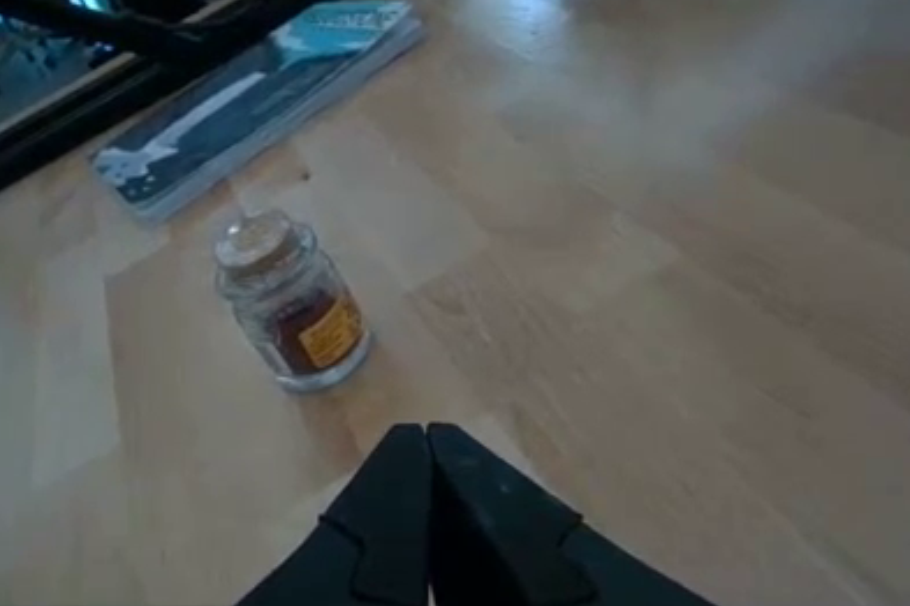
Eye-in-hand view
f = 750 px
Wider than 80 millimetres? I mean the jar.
no

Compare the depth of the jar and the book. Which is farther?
the book

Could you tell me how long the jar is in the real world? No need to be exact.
about 67 millimetres

